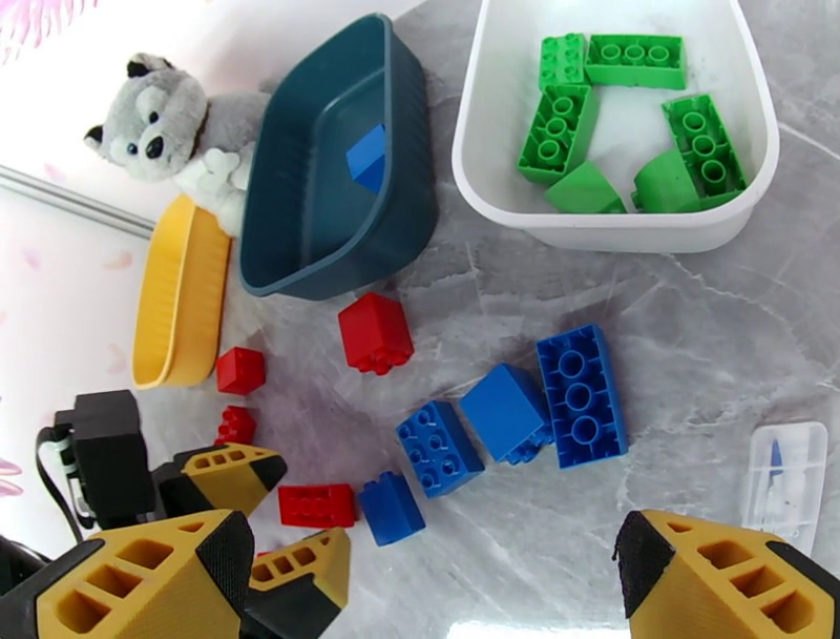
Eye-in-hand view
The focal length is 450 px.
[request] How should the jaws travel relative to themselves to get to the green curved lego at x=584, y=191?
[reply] 74 mm to the right / 48 mm up / 153 mm forward.
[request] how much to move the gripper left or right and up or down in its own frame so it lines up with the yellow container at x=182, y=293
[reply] 259 mm to the left / 75 mm down.
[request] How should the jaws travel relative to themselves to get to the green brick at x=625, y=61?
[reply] 118 mm to the right / 128 mm up / 208 mm forward.
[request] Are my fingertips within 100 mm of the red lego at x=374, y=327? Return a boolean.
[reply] False
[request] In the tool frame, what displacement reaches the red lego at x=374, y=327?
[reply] 36 mm to the left / 42 mm down / 181 mm forward.
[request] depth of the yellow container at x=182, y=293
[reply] 406 mm.
